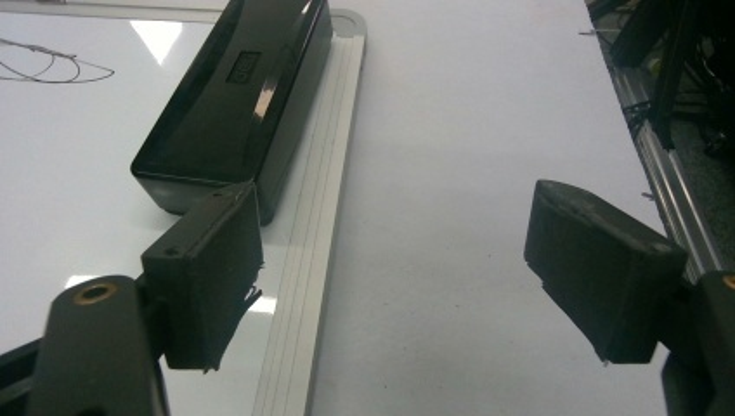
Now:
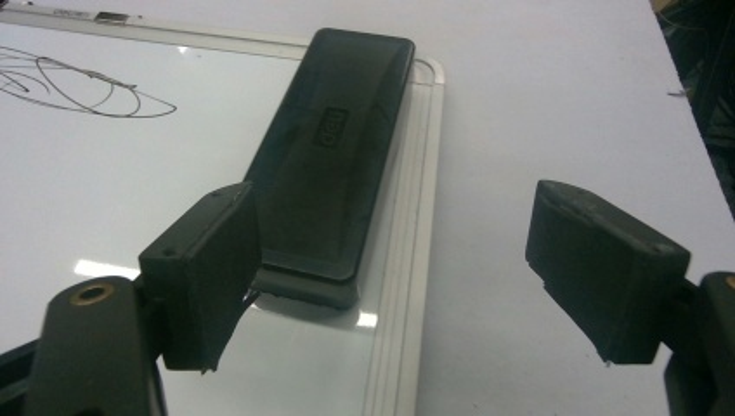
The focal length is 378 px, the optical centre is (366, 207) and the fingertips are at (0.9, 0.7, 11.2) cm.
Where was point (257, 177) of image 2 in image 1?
[172, 112]
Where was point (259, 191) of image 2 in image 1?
[174, 123]
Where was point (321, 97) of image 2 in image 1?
[236, 43]
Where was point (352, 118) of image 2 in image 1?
[264, 58]
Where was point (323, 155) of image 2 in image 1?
[235, 89]
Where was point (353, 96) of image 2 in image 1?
[266, 40]
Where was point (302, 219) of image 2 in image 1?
[211, 141]
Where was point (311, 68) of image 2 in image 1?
[228, 19]
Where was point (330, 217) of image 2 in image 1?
[236, 137]
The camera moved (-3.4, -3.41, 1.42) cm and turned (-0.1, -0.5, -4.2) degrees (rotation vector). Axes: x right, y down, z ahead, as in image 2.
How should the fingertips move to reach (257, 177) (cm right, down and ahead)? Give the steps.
Same point in image 1: (172, 112)
Lens distortion: small
Without the rotation = (172, 112) rotated by (0.1, 0.5, 4.2) degrees = (184, 98)
Parallax in y = 98 - 177 = -79 px
Pixels from centre = 98 - 207 = -109 px
Depth = (focal length * move down - pixels from centre * move ahead) / parallax = (378 * (-3.41) - (-109) * 1.42) / (-79) = (-1288.98 - (-154.78)) / (-79) = -1134.2 / (-79) = 14.4 cm
Right of the camera = (x - centre x) * depth / focal length = (257 - 366) * 14.4 / 378 = -4.2 cm
Down from the camera = (y - centre y) * depth / focal length = (177 - 207) * 14.4 / 378 = -1.1 cm
From the fingertips = (right, down, depth) - fingertips = (-4.2, -1.1, 14.4) - (0.9, 0.7, 11.2) = (-5.1, -1.8, 3.2) cm
Between the fingers? no
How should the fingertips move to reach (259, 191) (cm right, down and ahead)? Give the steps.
Same point in image 1: (174, 123)
Lens distortion: small
Without the rotation = (174, 123) rotated by (0.1, 0.5, 4.2) degrees = (185, 109)
Parallax in y = 109 - 191 = -82 px
Pixels from centre = 109 - 207 = -98 px
Depth = (focal length * move down - pixels from centre * move ahead) / parallax = (378 * (-3.41) - (-98) * 1.42) / (-82) = (-1288.98 - (-139.16)) / (-82) = -1149.82 / (-82) = 14.0 cm
Right of the camera = (x - centre x) * depth / focal length = (259 - 366) * 14.0 / 378 = -4.0 cm
Down from the camera = (y - centre y) * depth / focal length = (191 - 207) * 14.0 / 378 = -0.6 cm
From the fingertips = (right, down, depth) - fingertips = (-4.0, -0.6, 14.0) - (0.9, 0.7, 11.2) = (-4.9, -1.3, 2.8) cm
Between the fingers? no
